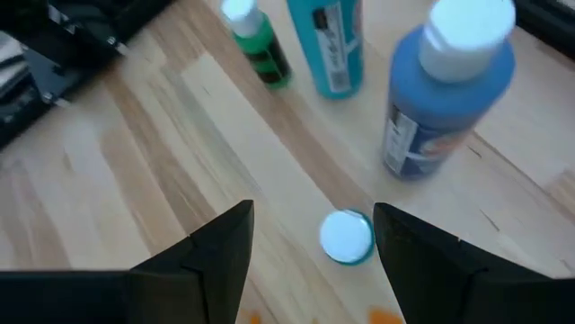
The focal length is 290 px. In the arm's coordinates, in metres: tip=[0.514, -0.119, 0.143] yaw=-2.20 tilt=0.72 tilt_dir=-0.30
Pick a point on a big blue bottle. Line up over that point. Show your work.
Big blue bottle: pixel (446, 99)
Going straight down, the gripper lands at: (336, 227)
Error right in the image ≈ 0.054 m
Error up in the image ≈ 0.048 m
Image right, in the arm's axes = (cos(yaw), sin(yaw)) = (cos(-2.20), sin(-2.20)) = (-0.589, -0.808)
Image up, in the arm's axes = (-sin(yaw), cos(yaw)) = (0.808, -0.589)
Move = error right · image right + error up · image up = 0.054 · (-0.589, -0.808) + 0.048 · (0.808, -0.589) = (0.007, -0.072) m
Target = tip + move = (0.514, -0.119) + (0.007, -0.072) = (0.521, -0.191) m
Length of the move = √(0.007² + (-0.072)²) = 0.072 m
Lined up before the move (within 0.02 m)? 0.072 ≥ 0.02, so no
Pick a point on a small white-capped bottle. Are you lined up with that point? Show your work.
Small white-capped bottle: pixel (347, 238)
Going straight down, the gripper lands at: (336, 227)
Error right in the image ≈ 0.006 m
Error up in the image ≈ -0.004 m
Image right, in the arm's axes = (cos(yaw), sin(yaw)) = (cos(-2.20), sin(-2.20)) = (-0.589, -0.808)
Image up, in the arm's axes = (-sin(yaw), cos(yaw)) = (0.808, -0.589)
Move = error right · image right + error up · image up = 0.006 · (-0.589, -0.808) + (-0.004) · (0.808, -0.589) = (-0.007, -0.002) m
Target = tip + move = (0.514, -0.119) + (-0.007, -0.002) = (0.507, -0.121) m
Length of the move = √((-0.007)² + (-0.002)²) = 0.007 m
Lined up (within 0.02 m)? 0.007 < 0.02, so yes
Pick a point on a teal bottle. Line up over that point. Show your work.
Teal bottle: pixel (325, 45)
Going straight down, the gripper lands at: (336, 227)
Error right in the image ≈ -0.003 m
Error up in the image ≈ 0.129 m
Image right, in the arm's axes = (cos(yaw), sin(yaw)) = (cos(-2.20), sin(-2.20)) = (-0.589, -0.808)
Image up, in the arm's axes = (-sin(yaw), cos(yaw)) = (0.808, -0.589)
Move = error right · image right + error up · image up = -0.003 · (-0.589, -0.808) + 0.129 · (0.808, -0.589) = (0.106, -0.074) m
Target = tip + move = (0.514, -0.119) + (0.106, -0.074) = (0.620, -0.193) m
Length of the move = √(0.106² + (-0.074)²) = 0.129 m
Lined up before the move (within 0.02 m)? 0.129 ≥ 0.02, so no
